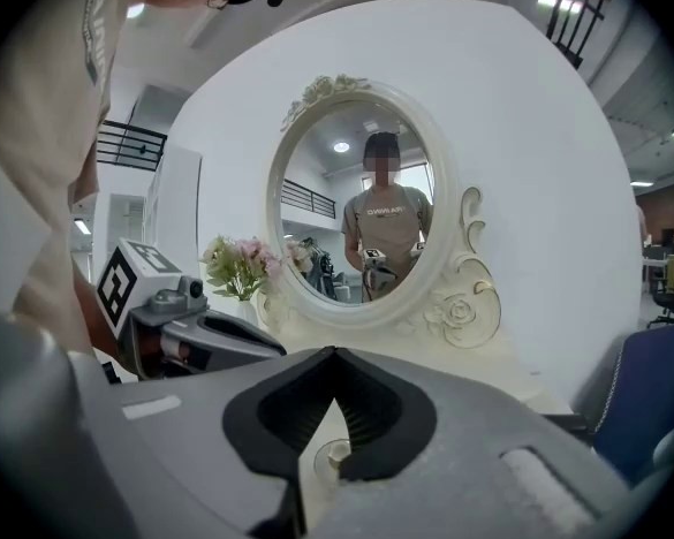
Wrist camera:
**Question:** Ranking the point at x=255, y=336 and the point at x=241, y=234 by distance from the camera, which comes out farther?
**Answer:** the point at x=241, y=234

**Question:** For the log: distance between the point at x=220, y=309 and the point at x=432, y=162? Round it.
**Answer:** approximately 103 centimetres

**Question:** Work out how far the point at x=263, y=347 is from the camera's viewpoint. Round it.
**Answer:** approximately 13 centimetres

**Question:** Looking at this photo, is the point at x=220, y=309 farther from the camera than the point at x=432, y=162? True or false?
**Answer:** true

